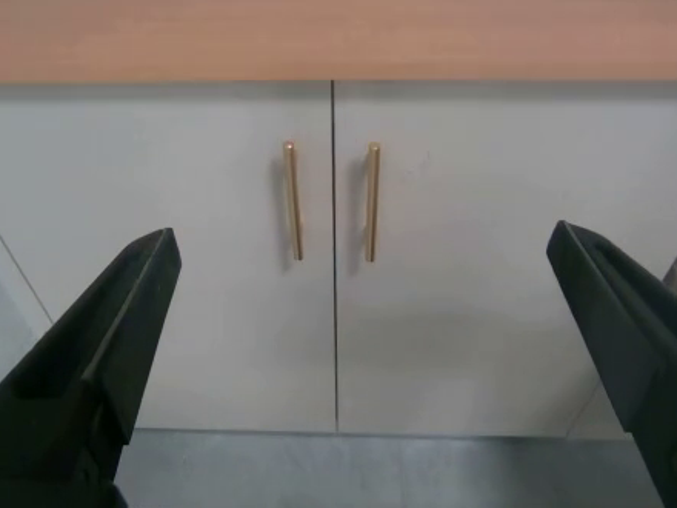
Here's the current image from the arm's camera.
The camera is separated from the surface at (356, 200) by 0.527 m.
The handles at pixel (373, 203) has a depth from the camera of 0.514 m.
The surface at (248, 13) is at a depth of 0.503 m.
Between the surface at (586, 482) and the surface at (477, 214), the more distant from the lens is the surface at (586, 482).
